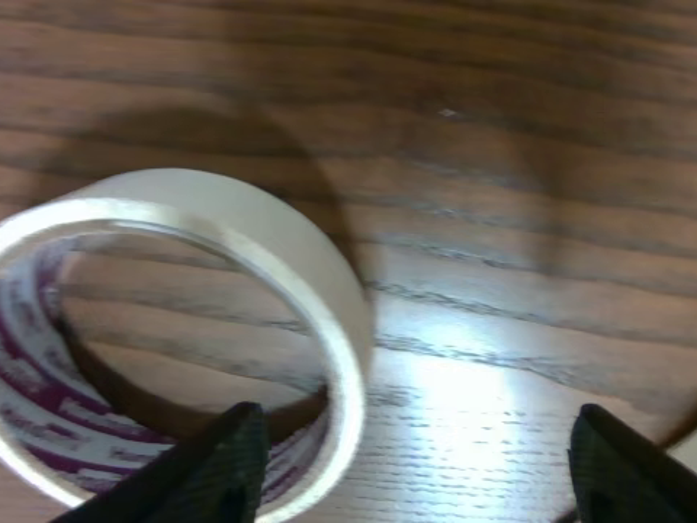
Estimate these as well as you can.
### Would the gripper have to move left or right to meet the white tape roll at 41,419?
left

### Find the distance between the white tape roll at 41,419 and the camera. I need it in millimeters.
114 mm

